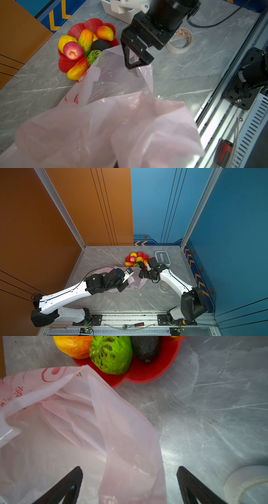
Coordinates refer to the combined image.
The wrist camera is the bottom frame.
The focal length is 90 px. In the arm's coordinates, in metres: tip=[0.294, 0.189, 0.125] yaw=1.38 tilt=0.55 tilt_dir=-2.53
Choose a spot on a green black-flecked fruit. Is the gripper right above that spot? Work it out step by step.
Green black-flecked fruit: pixel (111, 353)
Going straight down, the gripper lands at: (151, 438)
Offset right in the picture: about -0.045 m
Offset up in the picture: about 0.131 m
Picture right, in the arm's axes = (cos(yaw), sin(yaw)) = (cos(1.38), sin(1.38)) = (0.190, 0.982)
Picture up, in the arm's axes = (-sin(yaw), cos(yaw)) = (-0.982, 0.190)
Move = offset right * picture right + offset up * picture up = -0.045 * (0.190, 0.982) + 0.131 * (-0.982, 0.190) = (-0.137, -0.019) m
Target = tip + move = (0.294, 0.189) + (-0.137, -0.019) = (0.157, 0.170) m
Distance to move = sqrt((-0.137)^2 + (-0.019)^2) = 0.138 m
Lined up (within 0.02 m)? 0.138 >= 0.02, so no
